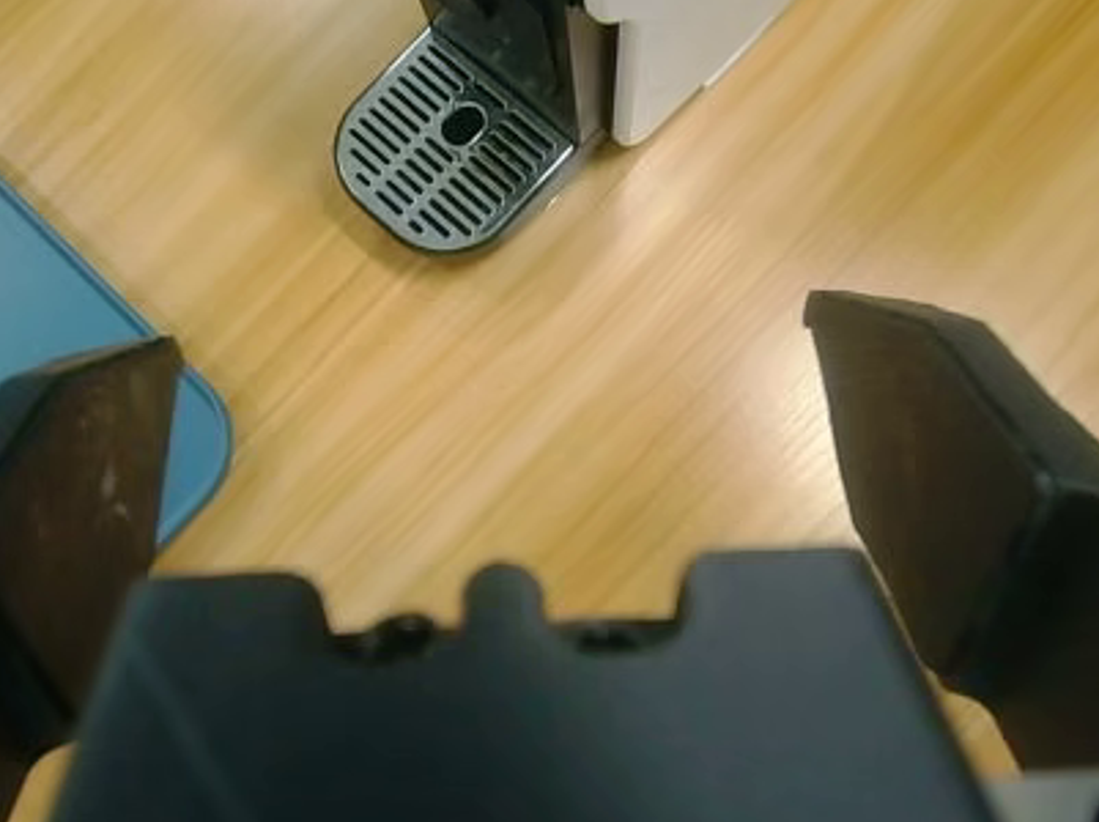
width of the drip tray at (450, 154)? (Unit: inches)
3.2 in
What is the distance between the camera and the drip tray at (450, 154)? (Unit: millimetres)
Roughly 323 mm.
